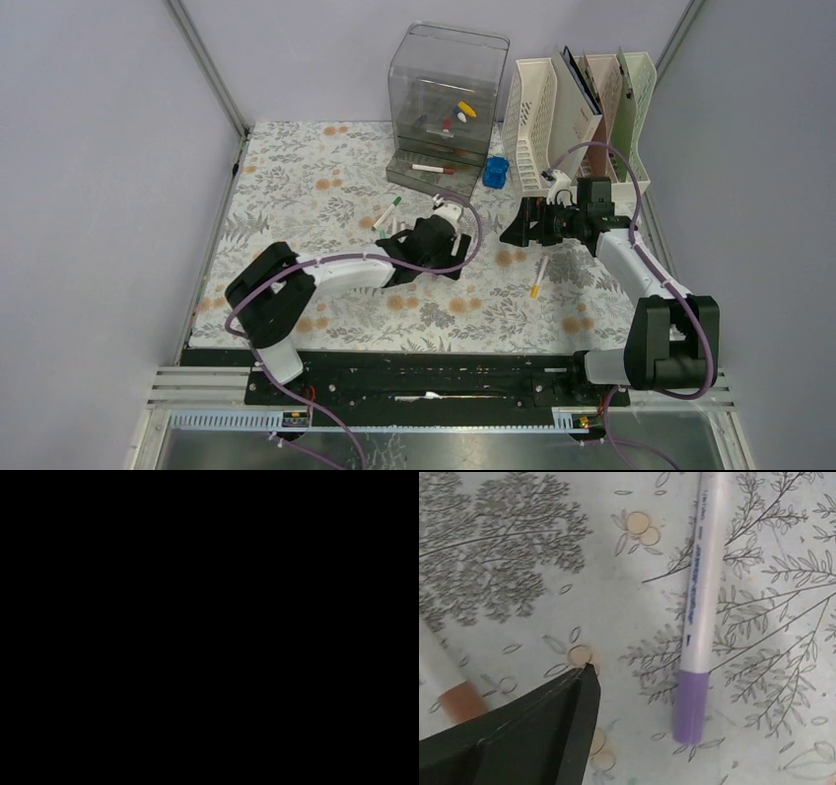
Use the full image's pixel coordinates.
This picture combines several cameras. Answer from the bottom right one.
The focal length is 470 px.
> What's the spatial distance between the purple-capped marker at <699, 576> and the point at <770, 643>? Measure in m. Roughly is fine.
0.04 m.
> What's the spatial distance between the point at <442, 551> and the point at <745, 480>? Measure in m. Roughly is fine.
0.13 m.
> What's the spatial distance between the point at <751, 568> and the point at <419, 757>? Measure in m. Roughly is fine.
0.15 m.
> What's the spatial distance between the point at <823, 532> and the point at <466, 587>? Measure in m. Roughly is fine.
0.15 m.
